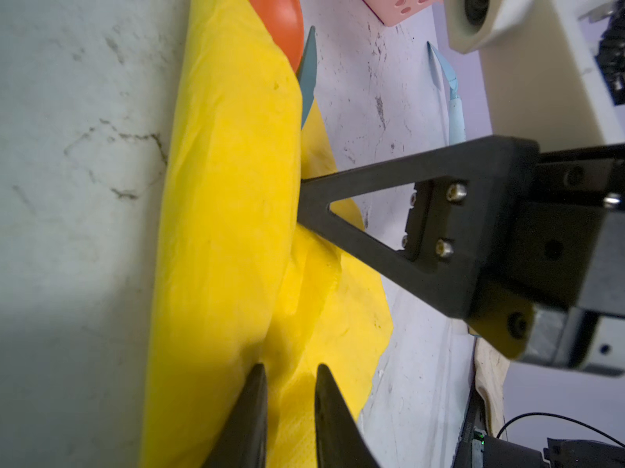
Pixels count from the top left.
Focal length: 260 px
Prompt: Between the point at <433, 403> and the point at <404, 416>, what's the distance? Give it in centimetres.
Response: about 7cm

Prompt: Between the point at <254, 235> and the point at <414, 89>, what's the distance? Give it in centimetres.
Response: about 33cm

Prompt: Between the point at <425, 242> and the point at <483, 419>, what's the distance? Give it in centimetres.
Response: about 39cm

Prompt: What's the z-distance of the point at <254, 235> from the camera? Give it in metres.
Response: about 0.09m

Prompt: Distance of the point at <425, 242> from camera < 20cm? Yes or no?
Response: yes

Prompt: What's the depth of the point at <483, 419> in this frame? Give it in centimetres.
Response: about 38cm

